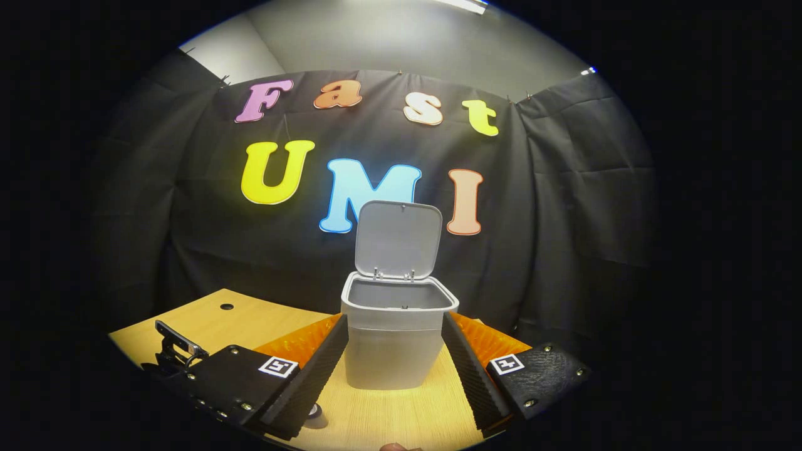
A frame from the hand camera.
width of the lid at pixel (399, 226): 190 millimeters
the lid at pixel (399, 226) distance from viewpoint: 444 millimeters
